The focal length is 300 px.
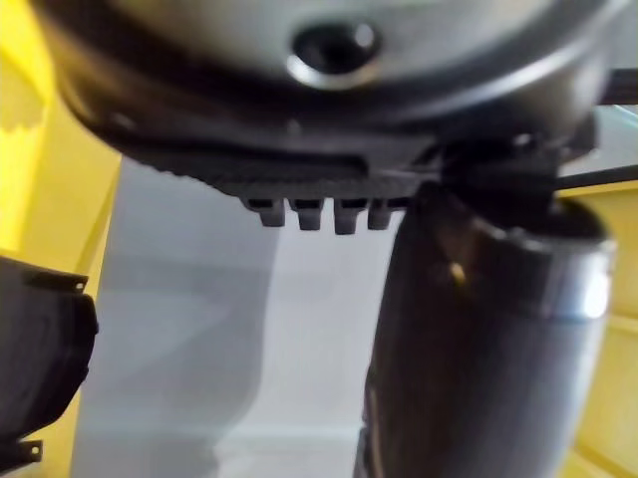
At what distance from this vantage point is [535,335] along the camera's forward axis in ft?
0.145

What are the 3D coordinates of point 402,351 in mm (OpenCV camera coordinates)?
(14, 19, 61)

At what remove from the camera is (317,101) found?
4.5 centimetres

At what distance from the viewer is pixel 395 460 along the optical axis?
0.063 m

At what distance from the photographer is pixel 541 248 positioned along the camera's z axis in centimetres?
4.2

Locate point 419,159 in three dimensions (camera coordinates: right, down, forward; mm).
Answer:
(16, -17, 54)

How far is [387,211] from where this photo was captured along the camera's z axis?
0.109m

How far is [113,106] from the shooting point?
46 mm

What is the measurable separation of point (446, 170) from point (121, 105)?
2.15 inches

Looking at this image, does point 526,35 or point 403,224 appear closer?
point 526,35

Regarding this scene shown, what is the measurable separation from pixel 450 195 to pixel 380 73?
0.023 meters

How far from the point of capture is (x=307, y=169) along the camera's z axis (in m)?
0.059

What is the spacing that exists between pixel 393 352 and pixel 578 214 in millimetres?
41

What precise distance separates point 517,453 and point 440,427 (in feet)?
0.041

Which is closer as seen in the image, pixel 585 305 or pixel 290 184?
pixel 585 305

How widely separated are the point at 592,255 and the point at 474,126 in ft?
0.083

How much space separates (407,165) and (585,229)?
0.029 metres

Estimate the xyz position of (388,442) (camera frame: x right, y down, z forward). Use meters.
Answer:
(0.012, 0.040, 0.064)

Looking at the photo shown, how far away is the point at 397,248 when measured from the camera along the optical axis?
6.4cm

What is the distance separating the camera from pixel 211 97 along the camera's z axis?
4.4cm

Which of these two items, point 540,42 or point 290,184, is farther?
point 290,184
